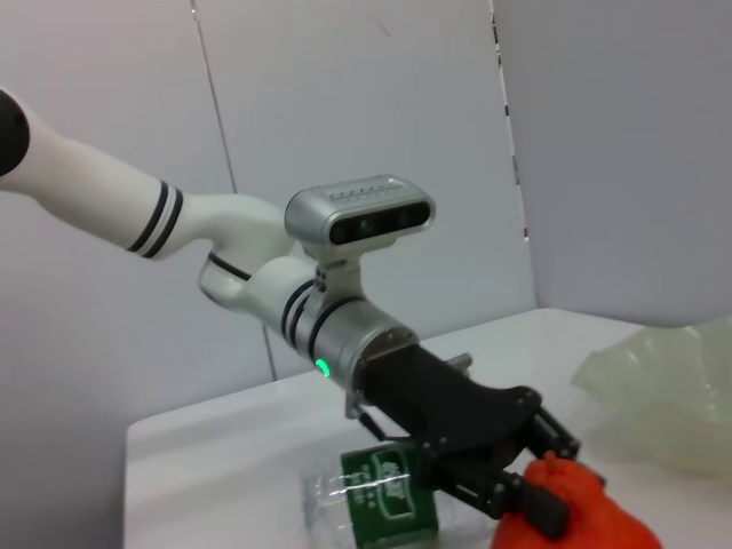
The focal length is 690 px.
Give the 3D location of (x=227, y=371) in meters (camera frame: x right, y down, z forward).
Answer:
(-0.188, 0.122, 0.888)

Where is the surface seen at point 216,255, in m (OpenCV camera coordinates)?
(-0.130, -0.017, 0.572)

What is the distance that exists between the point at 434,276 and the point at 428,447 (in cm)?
61.2

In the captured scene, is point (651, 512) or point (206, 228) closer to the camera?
point (651, 512)

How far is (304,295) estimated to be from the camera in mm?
490

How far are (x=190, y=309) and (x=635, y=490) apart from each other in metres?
0.58

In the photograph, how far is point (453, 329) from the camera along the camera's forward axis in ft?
3.22

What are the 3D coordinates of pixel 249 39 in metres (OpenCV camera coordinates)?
(-0.151, -0.290, 0.853)

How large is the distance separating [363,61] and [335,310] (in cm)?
53.2

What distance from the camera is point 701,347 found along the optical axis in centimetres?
56.9

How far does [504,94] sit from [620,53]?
22.0cm

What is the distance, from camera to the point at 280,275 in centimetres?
52.1

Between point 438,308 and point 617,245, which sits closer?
point 617,245

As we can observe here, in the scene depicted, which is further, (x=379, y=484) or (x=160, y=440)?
(x=160, y=440)

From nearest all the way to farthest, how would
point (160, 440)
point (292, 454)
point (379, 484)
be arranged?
point (379, 484) < point (292, 454) < point (160, 440)

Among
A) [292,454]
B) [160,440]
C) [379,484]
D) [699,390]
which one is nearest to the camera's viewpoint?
[379,484]

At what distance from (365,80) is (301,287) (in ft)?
1.59

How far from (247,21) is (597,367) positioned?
0.59m

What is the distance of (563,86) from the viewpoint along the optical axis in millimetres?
870

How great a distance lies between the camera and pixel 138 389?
85.4 cm

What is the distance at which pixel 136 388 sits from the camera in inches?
33.58

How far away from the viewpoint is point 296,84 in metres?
0.88

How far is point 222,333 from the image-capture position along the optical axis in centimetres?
88.3
